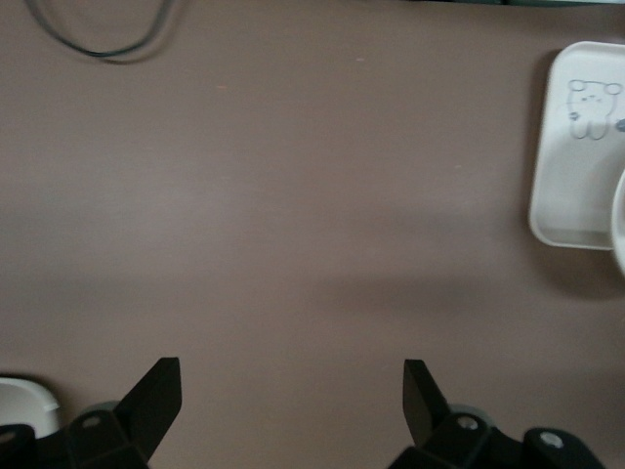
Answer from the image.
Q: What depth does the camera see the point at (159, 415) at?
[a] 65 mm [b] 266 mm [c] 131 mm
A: c
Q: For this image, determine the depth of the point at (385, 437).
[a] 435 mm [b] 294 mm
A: a
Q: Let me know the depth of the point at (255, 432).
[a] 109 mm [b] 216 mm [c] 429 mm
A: c
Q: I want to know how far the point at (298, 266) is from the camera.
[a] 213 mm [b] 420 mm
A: b
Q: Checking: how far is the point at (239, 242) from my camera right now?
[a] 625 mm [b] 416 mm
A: b
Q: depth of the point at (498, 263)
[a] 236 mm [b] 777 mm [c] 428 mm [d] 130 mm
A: c
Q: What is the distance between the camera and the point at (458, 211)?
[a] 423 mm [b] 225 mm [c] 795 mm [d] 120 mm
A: a
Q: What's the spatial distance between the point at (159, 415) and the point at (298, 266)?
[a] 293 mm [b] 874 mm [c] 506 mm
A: a
